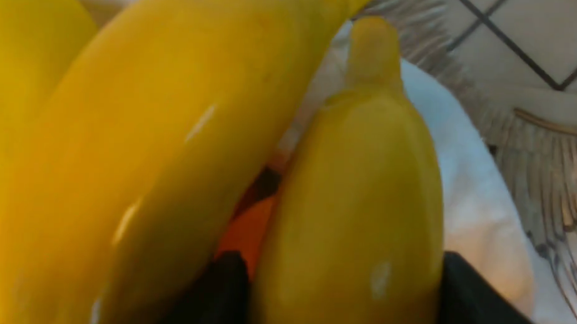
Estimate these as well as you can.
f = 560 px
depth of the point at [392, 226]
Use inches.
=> approx. 3.6 in
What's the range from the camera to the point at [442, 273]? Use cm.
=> approx. 10.2 cm
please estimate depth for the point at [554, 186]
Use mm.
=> approx. 200 mm
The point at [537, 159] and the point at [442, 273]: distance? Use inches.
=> approx. 4.8 in
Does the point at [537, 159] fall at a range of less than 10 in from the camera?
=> yes
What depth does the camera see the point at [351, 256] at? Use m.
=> approx. 0.090 m
